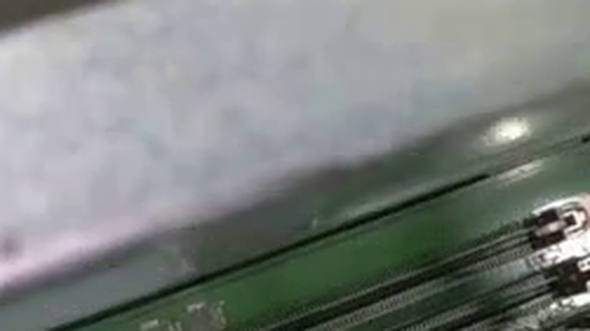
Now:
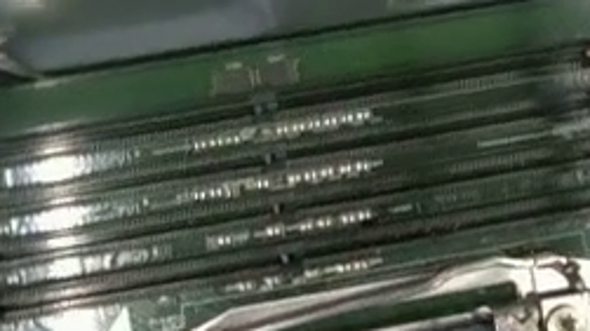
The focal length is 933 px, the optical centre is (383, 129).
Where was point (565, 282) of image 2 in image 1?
out of view
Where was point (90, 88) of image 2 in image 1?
out of view
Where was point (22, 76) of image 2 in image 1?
out of view
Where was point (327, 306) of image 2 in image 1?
out of view
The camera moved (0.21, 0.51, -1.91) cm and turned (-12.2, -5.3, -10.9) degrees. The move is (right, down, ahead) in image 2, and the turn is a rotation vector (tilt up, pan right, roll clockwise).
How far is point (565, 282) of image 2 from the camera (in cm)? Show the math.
Same point in image 1: out of view, so can't triangulate
Depth by eye ≈ 19.9 cm
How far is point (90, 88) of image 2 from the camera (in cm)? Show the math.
Same point in image 1: out of view, so can't triangulate
Depth by eye ≈ 19.2 cm
